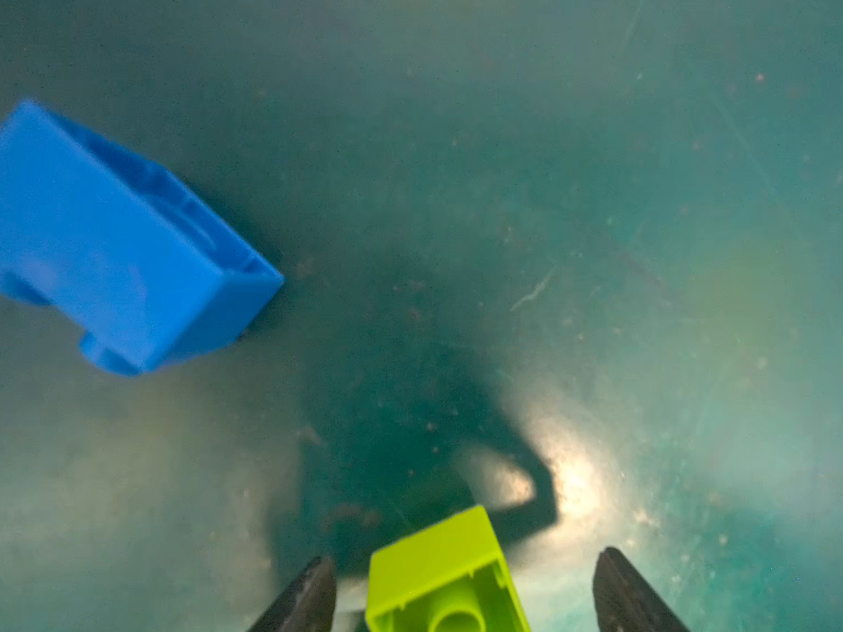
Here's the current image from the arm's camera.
Excluding the object nearer the left edge of the view, which one remains, the blue brick located at (106, 244) or the small lime brick located at (447, 591)? The small lime brick.
Once the picture is given a quarter turn to the left, is the blue brick located at (106, 244) positioned lower or higher than the small lime brick located at (447, 591)? Lower.
Would the small lime brick located at (447, 591) take up less of the picture if it were relocated to the blue brick located at (106, 244)'s position? No.
